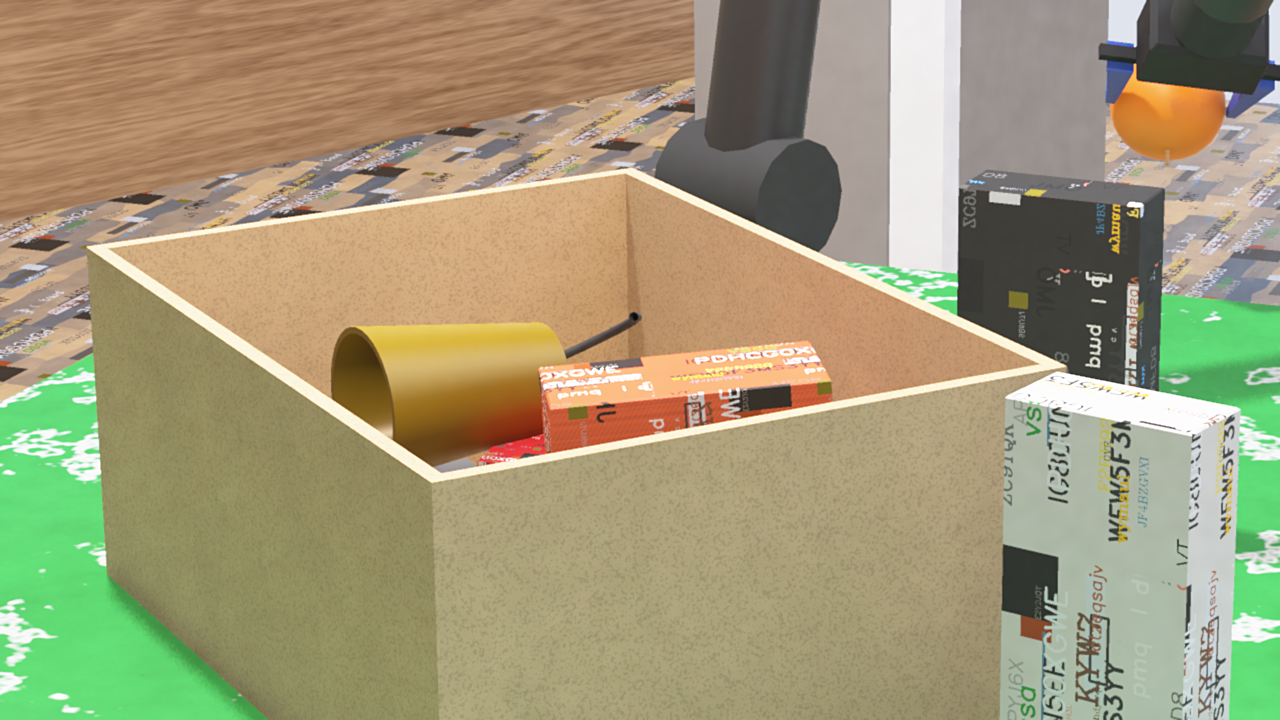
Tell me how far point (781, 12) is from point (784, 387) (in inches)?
16.67

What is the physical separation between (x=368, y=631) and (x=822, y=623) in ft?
0.628

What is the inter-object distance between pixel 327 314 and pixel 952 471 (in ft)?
1.347

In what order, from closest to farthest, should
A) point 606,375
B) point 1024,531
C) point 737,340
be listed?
point 1024,531 → point 606,375 → point 737,340

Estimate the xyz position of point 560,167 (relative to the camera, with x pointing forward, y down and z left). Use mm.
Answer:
(5683, -304, 126)

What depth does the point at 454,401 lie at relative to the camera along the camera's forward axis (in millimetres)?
1640

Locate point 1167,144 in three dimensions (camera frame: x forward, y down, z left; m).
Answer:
(2.233, -0.134, -0.328)

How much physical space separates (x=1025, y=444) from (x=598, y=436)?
0.196 meters

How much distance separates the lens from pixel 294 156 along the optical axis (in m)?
5.746

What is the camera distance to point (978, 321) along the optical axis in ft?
5.985

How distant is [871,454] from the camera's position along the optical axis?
1.507 m

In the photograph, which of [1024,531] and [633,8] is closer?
[1024,531]

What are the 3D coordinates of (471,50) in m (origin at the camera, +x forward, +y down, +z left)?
(5.937, -0.511, 0.278)

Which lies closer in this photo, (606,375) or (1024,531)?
(1024,531)

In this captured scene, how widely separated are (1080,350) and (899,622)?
0.311 m

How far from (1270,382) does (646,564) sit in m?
0.707

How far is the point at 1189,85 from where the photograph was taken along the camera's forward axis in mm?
2178

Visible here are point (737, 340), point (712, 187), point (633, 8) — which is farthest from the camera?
point (633, 8)

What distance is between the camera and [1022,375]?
1.534 m

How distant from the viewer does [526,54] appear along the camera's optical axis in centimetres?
601.7

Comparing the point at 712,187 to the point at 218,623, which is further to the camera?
the point at 712,187

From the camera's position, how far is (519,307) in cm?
186.3

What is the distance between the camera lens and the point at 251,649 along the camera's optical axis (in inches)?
64.01
